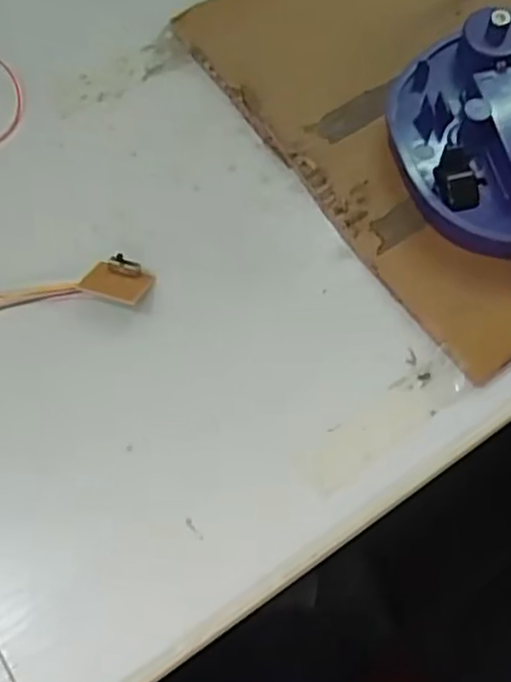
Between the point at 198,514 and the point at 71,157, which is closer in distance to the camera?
the point at 198,514

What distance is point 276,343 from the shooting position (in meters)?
0.270

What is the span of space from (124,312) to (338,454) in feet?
0.340

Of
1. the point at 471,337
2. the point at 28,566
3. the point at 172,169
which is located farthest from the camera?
the point at 172,169

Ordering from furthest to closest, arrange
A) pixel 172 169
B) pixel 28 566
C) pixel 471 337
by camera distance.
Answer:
pixel 172 169 > pixel 471 337 > pixel 28 566

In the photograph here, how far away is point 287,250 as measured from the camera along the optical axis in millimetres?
285

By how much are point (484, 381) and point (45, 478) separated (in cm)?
17.0

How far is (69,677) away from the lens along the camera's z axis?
8.69 inches

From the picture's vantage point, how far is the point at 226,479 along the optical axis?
0.246m

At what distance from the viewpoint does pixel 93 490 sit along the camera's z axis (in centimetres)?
24.6

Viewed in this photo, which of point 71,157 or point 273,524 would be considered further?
point 71,157

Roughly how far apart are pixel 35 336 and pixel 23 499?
0.065 m

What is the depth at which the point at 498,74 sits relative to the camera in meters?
0.279

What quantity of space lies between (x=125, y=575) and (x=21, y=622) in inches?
1.47

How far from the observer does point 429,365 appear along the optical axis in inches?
10.21

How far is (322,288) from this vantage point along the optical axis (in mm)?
277

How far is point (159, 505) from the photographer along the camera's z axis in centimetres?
24.3

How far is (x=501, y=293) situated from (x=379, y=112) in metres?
0.103

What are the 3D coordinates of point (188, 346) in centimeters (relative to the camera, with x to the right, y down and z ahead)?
(-2.6, 0.3, 27.1)

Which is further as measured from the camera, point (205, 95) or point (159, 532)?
point (205, 95)

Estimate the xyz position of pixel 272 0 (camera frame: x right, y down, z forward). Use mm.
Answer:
(9, -167, 341)

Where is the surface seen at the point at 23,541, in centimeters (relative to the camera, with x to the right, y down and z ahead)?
(-8.2, 7.2, 24.0)

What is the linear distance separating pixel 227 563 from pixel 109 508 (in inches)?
1.87
